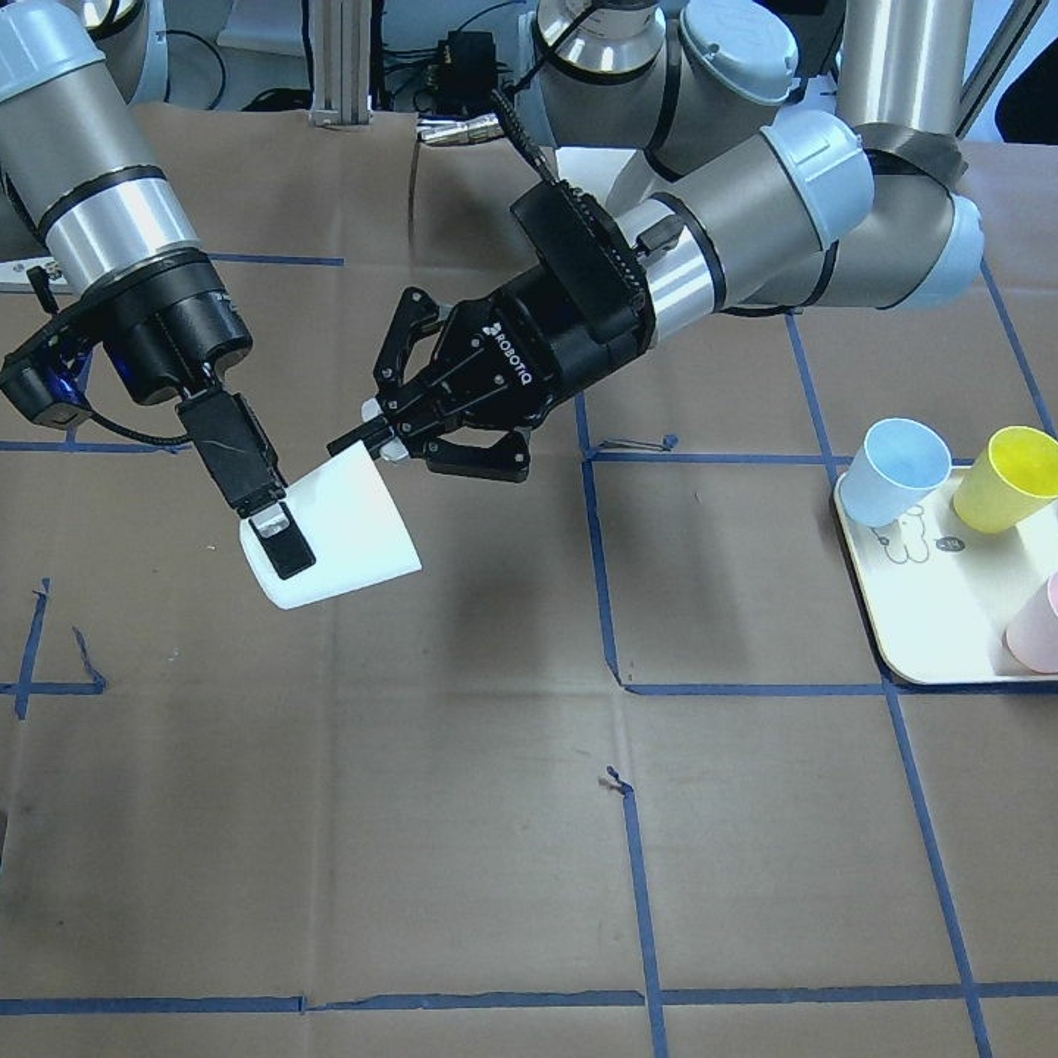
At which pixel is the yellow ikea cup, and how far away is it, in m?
(1019, 470), 0.944 m
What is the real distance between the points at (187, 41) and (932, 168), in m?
2.047
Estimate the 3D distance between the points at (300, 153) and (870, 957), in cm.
97.2
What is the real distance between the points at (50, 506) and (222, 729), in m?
0.274
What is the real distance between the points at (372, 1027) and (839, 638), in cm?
51.0
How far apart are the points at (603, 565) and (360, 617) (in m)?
0.226
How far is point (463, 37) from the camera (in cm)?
230.0
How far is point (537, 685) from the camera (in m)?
0.864
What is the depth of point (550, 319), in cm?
55.0
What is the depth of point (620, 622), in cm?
89.9
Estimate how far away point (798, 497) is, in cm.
97.5
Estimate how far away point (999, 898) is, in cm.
79.7
